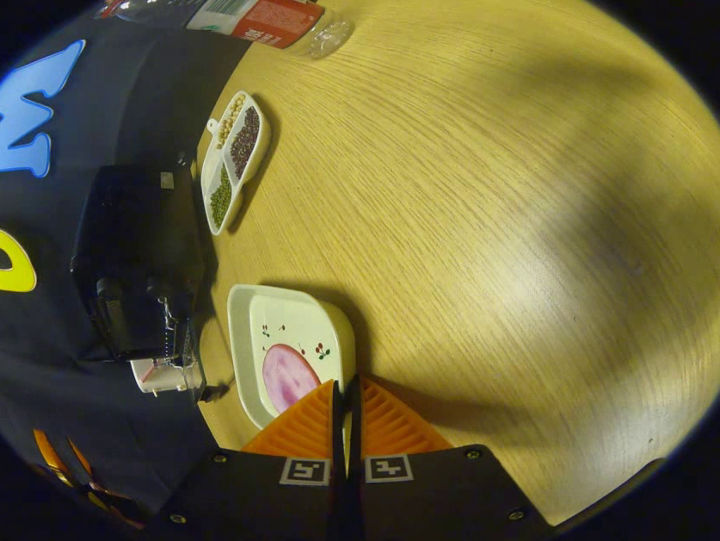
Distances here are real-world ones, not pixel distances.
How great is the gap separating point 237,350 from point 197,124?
1.473 ft

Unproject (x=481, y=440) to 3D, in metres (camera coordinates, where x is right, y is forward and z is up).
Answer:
(0.056, 0.092, -0.086)

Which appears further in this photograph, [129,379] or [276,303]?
[129,379]

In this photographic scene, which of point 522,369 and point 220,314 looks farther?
point 220,314

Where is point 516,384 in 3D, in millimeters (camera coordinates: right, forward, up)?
(61, 85, -50)

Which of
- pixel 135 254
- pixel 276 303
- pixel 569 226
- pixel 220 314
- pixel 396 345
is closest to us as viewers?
pixel 569 226

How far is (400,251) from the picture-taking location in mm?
123

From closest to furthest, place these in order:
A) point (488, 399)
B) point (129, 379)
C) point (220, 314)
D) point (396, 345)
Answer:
1. point (488, 399)
2. point (396, 345)
3. point (220, 314)
4. point (129, 379)

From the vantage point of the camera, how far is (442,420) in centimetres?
10.7

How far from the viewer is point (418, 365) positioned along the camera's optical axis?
0.118 metres

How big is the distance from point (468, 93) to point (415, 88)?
30mm

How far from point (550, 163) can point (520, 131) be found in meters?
0.018

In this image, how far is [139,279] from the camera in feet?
0.794

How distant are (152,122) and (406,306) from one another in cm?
51.3

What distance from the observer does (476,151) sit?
3.68 inches

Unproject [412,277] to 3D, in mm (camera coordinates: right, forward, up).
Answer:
(23, 119, -4)

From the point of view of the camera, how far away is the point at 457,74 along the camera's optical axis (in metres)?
0.090

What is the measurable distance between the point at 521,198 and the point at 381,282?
77 mm

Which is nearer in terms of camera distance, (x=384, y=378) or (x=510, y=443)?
(x=510, y=443)

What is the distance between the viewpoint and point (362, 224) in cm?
13.8

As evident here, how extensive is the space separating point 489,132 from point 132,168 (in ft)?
1.593

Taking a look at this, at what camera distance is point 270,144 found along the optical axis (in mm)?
204

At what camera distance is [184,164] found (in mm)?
388
